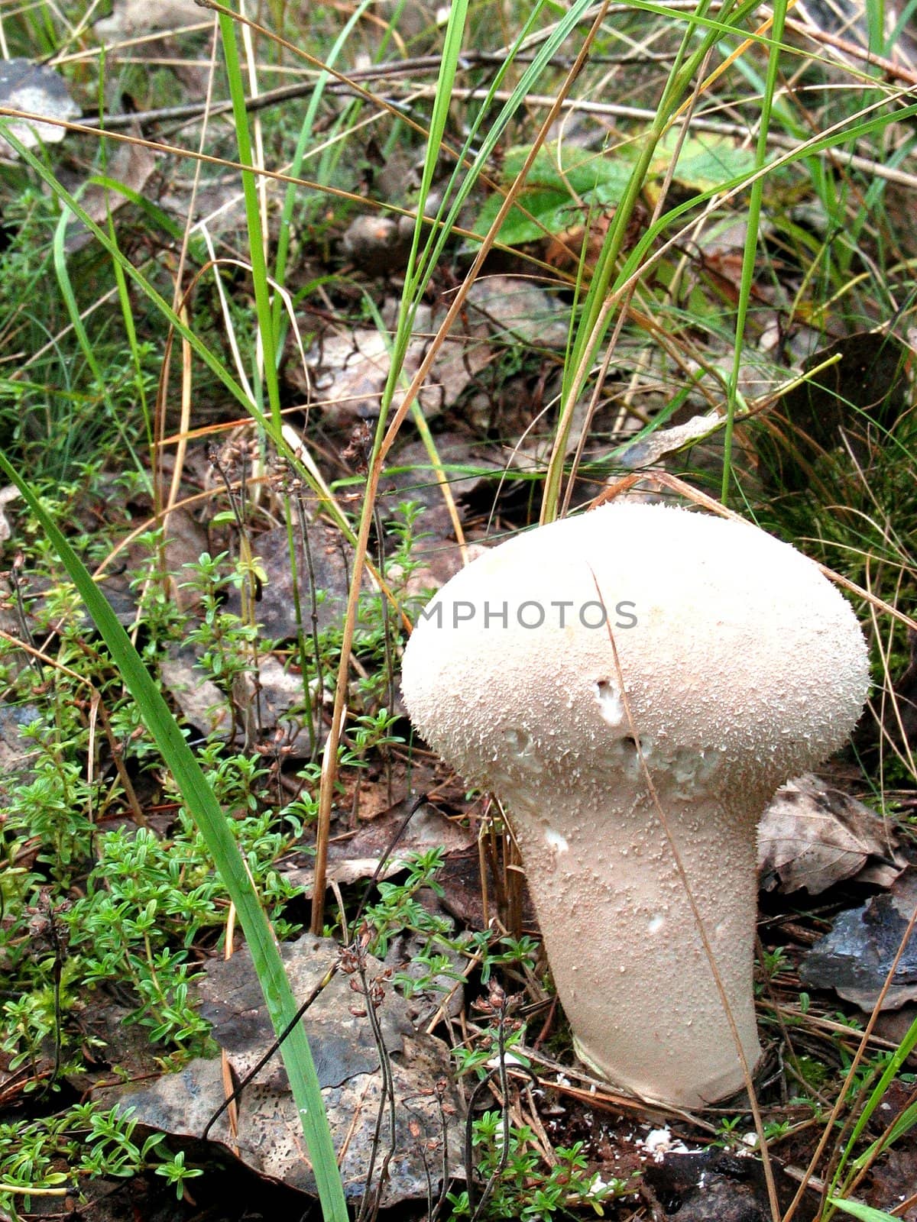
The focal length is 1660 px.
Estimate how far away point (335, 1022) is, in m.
0.284
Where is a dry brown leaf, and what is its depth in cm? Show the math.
Location: (823, 840)
Edge pixels: (758, 829), (904, 859)
Size in the image = sqrt((904 - 758)^2 + (859 - 829)^2) = 149 px
Actual size: about 2.9 cm
Distance = focal length * actual size / size in the image = 1660 * 2.9 / 149 = 32.3 cm
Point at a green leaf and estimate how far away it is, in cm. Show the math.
Location: (556, 191)
Edge pixels: (474, 226), (633, 159)
Size in the image = sqrt((633 - 474)^2 + (226 - 159)^2) = 173 px
Actual size: about 4.6 cm
Distance = focal length * actual size / size in the image = 1660 * 4.6 / 173 = 44.1 cm
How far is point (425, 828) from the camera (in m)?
0.334
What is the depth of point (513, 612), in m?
0.257
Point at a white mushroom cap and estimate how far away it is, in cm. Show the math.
Location: (584, 777)
Edge pixels: (623, 504), (662, 1100)
Size in the image = sqrt((662 - 623)^2 + (1100 - 504)^2) = 597 px
Actual size: about 9.5 cm
Distance = focal length * actual size / size in the image = 1660 * 9.5 / 597 = 26.4 cm
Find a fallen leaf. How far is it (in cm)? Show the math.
Location: (334, 1073)
Edge pixels: (99, 1093), (458, 1124)
Size in the image = sqrt((458 - 99)^2 + (1124 - 1093)^2) = 360 px
Actual size: about 5.9 cm
Distance = focal length * actual size / size in the image = 1660 * 5.9 / 360 = 27.2 cm
